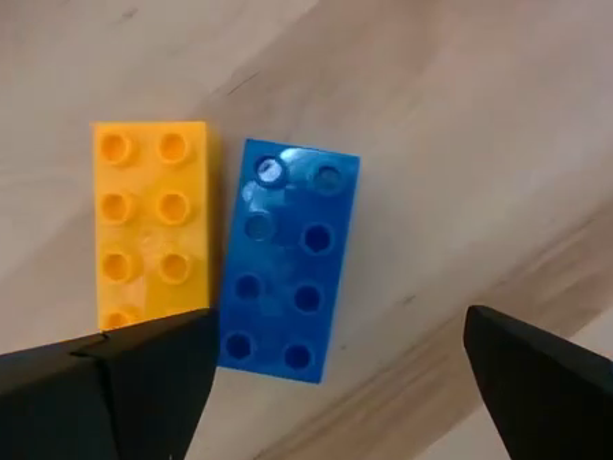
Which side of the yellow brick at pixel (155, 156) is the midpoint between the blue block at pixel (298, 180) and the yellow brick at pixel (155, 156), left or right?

right

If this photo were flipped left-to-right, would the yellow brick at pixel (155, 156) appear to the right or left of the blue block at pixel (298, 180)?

right

